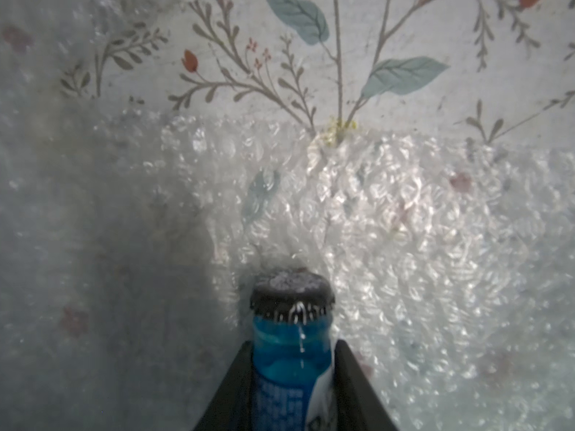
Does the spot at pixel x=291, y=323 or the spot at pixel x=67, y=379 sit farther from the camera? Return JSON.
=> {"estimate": "spot at pixel x=67, y=379"}
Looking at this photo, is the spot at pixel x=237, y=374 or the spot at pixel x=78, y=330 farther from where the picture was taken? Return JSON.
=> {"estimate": "spot at pixel x=78, y=330"}
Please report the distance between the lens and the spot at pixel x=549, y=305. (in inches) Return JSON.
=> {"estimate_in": 4.0}
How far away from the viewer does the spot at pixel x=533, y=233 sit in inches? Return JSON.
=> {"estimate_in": 3.8}
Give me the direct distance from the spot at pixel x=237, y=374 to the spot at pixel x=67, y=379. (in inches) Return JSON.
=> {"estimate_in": 3.6}
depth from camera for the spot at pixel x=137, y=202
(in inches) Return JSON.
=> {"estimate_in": 3.8}
